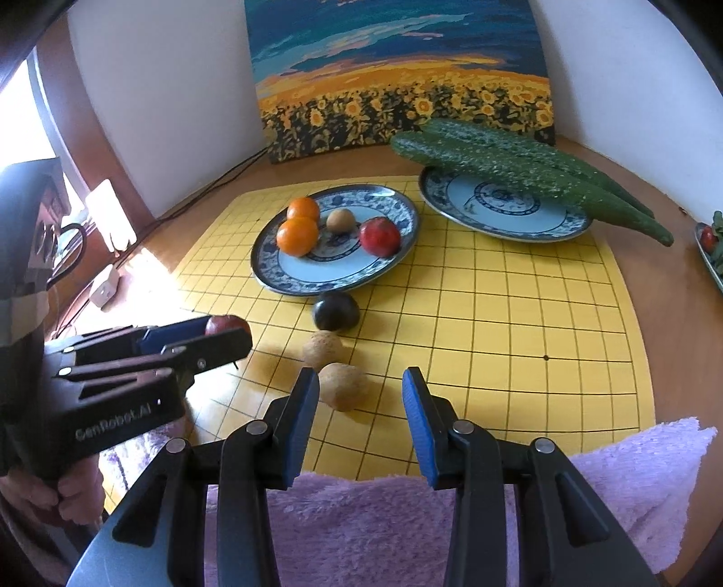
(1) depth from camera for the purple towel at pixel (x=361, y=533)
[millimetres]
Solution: 82 mm.
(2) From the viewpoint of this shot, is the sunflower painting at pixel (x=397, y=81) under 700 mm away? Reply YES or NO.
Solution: YES.
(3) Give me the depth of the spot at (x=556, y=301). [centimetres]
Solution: 15.6 cm.
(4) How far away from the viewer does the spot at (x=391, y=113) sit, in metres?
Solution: 0.352 m.
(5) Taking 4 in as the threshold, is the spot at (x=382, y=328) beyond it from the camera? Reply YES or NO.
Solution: YES.
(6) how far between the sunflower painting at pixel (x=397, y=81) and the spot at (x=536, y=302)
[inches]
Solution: 14.9 in.
